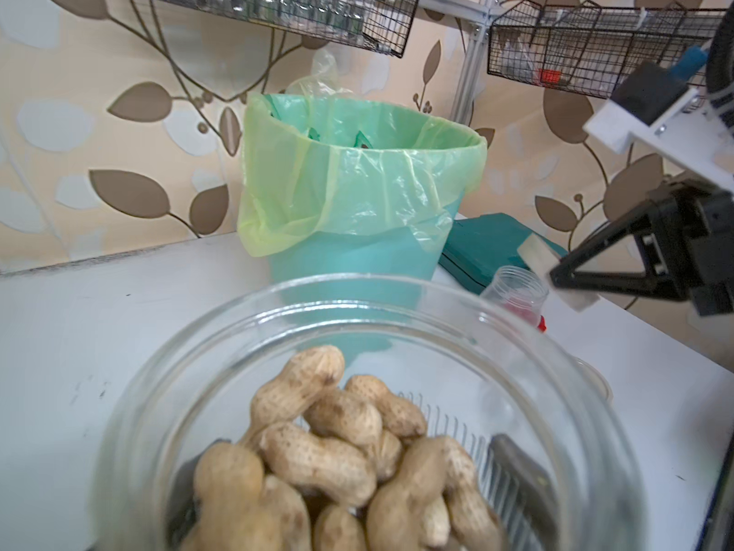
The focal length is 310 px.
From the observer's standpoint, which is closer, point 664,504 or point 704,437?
point 664,504

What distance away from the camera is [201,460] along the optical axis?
0.09 metres

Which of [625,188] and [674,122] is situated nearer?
[674,122]

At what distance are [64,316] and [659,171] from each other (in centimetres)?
97.7

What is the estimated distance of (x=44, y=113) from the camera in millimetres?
407

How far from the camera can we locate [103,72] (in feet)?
1.38

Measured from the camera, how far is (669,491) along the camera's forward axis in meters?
0.33

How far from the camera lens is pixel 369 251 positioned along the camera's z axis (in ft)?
0.94

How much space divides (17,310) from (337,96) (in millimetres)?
490

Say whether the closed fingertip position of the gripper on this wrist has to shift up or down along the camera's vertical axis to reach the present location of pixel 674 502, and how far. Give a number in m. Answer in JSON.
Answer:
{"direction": "down", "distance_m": 0.171}

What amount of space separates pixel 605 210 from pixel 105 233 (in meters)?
0.95

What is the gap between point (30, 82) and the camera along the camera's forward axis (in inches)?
15.38

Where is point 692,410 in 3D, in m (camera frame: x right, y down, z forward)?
(0.441, 0.171, 0.424)

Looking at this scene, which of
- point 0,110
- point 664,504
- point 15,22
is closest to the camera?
point 664,504

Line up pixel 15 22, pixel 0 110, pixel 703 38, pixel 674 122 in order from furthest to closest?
pixel 703 38
pixel 0 110
pixel 15 22
pixel 674 122

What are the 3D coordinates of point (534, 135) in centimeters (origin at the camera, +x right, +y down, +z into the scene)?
(39.2, -30.9, 72.7)

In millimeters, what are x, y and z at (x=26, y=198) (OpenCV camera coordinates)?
(-493, -105, 434)

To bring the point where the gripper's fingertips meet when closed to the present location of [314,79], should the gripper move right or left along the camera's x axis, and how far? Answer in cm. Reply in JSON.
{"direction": "left", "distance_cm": 6.1}

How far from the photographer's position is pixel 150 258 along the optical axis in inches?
20.01

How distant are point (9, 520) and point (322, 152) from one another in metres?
0.36

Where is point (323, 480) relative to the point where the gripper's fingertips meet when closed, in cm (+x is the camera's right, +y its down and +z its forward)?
(-1.0, 0.2, -1.3)

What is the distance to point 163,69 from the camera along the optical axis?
0.45 meters

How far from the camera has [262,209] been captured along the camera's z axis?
0.960 feet

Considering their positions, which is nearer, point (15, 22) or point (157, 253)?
point (15, 22)

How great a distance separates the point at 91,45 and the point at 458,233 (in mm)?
631

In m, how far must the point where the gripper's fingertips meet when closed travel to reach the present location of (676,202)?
0.25

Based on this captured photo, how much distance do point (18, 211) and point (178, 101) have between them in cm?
27.2
